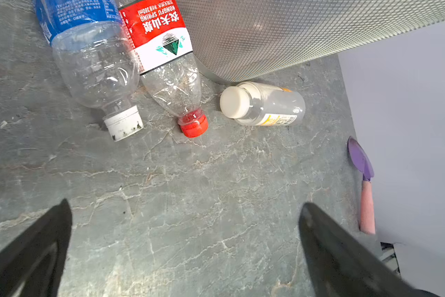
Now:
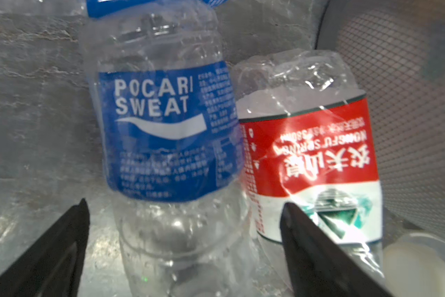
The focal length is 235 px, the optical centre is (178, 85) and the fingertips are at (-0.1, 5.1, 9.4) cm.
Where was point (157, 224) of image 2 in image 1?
[82, 34]
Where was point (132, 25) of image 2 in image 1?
out of view
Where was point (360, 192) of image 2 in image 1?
[179, 33]
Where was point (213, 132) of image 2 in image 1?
out of view
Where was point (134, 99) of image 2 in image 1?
out of view
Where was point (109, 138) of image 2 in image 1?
[48, 1]
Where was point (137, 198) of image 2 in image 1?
[69, 23]
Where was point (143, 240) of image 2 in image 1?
[75, 44]
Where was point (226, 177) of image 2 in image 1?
[111, 14]
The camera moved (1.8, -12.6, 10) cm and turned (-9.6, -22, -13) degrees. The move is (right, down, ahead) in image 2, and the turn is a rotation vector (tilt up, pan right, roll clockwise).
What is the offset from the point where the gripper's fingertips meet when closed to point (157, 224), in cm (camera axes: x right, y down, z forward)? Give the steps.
Same point in image 1: (82, 34)
Lens distortion: small
Without the rotation = (82, 34) rotated by (9.6, 22, 13) degrees = (192, -15)
Shift in y = -15 - 224 = -239 px
Pixels from centre = -15 - 85 = -100 px
Depth = (focal length * move down - pixels from centre * move ahead) / shift = (235 * (-12.6) - (-100) * 10) / (-239) = (-2961 - (-1000)) / (-239) = -1961 / (-239) = 8.2 cm
Right of the camera: about -0.7 cm
Down from the camera: about 4.5 cm
Offset = (right, down, depth) - fingertips = (-0.7, 4.5, 8.2) - (-0.1, 5.1, 9.4) = (-0.6, -0.6, -1.2) cm
Between the fingers? maybe
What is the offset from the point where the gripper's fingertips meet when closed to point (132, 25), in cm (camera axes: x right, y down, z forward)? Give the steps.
Same point in image 1: out of view, so can't triangulate
Estimated depth: about 8.6 cm
Right of the camera = (x - centre x) * depth / focal length = (132 - 178) * 8.6 / 235 = -1.7 cm
Down from the camera = (y - centre y) * depth / focal length = (25 - 85) * 8.6 / 235 = -2.2 cm
Offset = (right, down, depth) - fingertips = (-1.7, -2.2, 8.6) - (-0.1, 5.1, 9.4) = (-1.6, -7.3, -0.8) cm
Between the fingers? no
